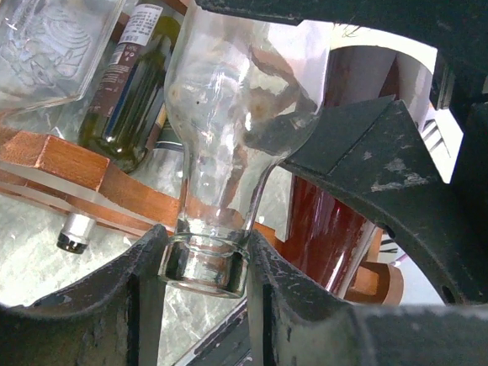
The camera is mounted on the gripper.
> Would the black cap located at (x=67, y=244) be on the right or left hand side of a person facing the camera head-on?
Right
> In photo terms, if a rope tied to the black cap located at (x=67, y=244) is pulled leftwards, does the black cap located at (x=67, y=244) move away from the centre or toward the centre?
Away from the centre
> Were the photo printed and hung upside down on a wall, which of the black cap located at (x=67, y=244) or the green bottle located at (x=124, y=119) would be seen nearer the floor?
The green bottle
